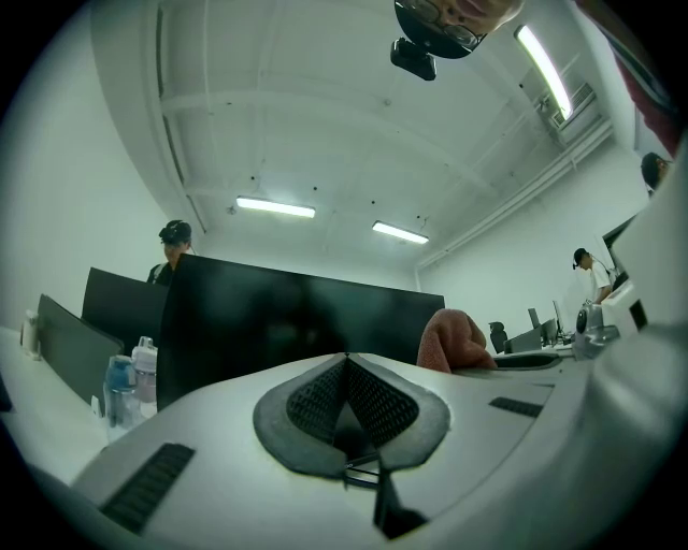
Input: Compared with the surface at [453, 251], is the cloth at [457, 343] farther from the camera?
Output: No
Input: Compared with the surface at [349, 199], is the surface at [301, 165] farther from the camera?
Output: No
Input: Compared with the surface at [456, 197], is the surface at [220, 171] farther from the camera?
Output: No
Input: I need to know: is the surface at [479, 254] over 110 cm from the camera?
Output: Yes
